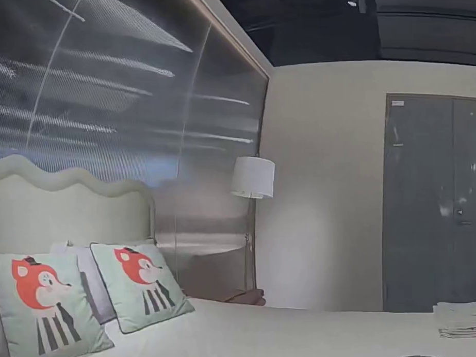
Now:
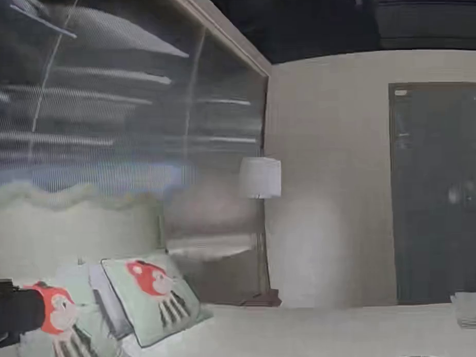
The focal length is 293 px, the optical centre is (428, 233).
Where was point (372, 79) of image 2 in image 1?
[370, 88]
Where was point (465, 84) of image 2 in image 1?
[462, 98]
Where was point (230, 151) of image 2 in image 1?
[225, 149]
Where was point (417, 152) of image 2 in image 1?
[410, 163]
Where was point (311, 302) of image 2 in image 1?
[296, 304]
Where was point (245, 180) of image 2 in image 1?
[239, 179]
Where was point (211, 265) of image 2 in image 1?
[199, 261]
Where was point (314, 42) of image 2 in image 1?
[316, 47]
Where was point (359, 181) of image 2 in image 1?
[351, 189]
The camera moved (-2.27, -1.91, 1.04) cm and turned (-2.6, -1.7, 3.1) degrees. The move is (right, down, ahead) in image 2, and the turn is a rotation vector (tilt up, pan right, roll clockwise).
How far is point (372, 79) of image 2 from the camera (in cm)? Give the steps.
Same point in image 1: (370, 88)
Lens distortion: too large to triangulate
Estimated depth ≈ 277.7 cm
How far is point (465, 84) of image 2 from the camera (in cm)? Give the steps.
Same point in image 1: (462, 98)
Lens distortion: too large to triangulate
Estimated depth ≈ 283.7 cm
